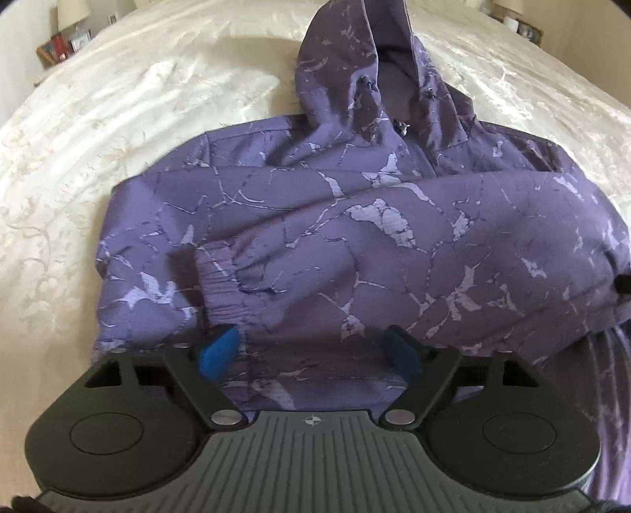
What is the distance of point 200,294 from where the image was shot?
15.4 cm

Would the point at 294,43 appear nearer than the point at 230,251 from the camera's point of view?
No

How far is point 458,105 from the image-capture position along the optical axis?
10.32 inches

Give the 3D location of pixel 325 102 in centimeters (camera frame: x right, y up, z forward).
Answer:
(1.4, 15.8, 25.7)

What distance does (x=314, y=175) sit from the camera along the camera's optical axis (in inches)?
7.70

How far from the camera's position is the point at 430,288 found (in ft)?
0.53

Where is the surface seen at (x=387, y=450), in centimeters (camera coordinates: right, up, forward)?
(1.6, -3.8, 5.0)

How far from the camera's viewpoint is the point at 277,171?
194 millimetres

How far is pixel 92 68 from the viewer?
1.284 ft

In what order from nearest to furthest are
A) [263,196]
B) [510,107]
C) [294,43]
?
[263,196], [510,107], [294,43]

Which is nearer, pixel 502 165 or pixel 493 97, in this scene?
pixel 502 165

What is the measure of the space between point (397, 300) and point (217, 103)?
0.27 m

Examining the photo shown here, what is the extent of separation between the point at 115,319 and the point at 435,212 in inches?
7.83

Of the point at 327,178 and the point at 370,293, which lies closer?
the point at 370,293

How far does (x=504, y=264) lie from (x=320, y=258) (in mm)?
126

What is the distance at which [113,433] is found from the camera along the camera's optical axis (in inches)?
1.88

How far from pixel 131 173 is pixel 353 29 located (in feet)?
0.95

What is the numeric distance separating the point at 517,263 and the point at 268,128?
0.23 metres

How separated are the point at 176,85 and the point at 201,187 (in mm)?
246

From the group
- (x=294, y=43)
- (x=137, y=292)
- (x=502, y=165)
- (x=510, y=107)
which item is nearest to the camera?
(x=137, y=292)

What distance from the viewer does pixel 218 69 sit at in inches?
13.00

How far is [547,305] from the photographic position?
0.16 m

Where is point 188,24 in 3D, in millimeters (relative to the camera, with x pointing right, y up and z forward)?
(-302, 594, 504)
